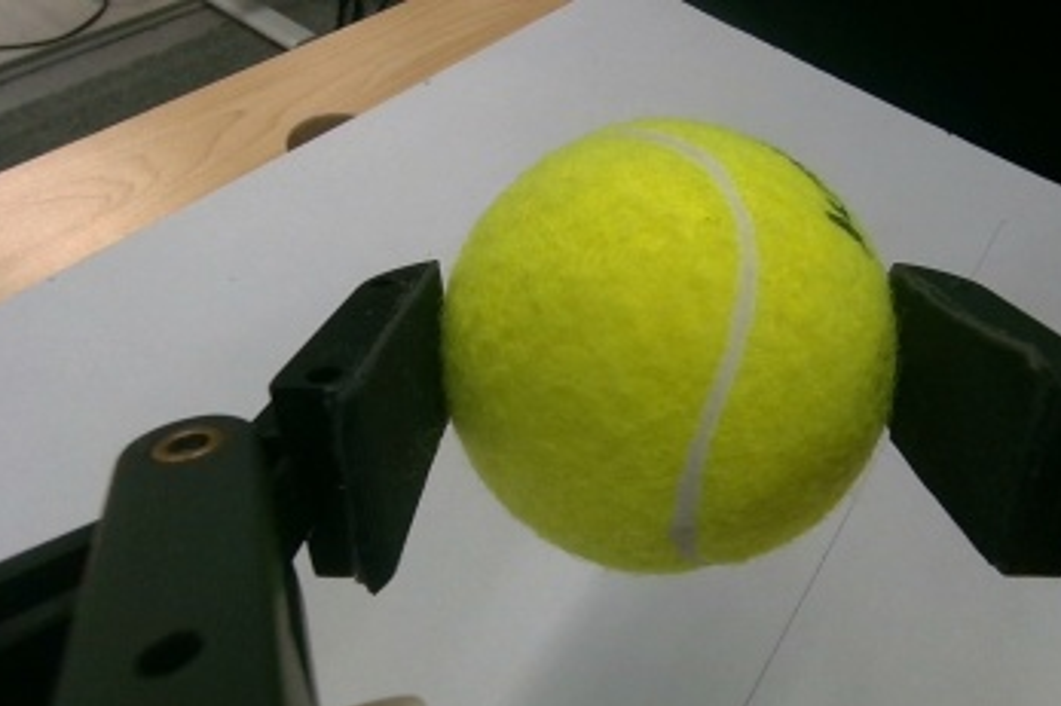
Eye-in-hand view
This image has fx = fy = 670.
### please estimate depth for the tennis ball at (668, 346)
About 6.6 centimeters.

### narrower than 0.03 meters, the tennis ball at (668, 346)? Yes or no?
No.

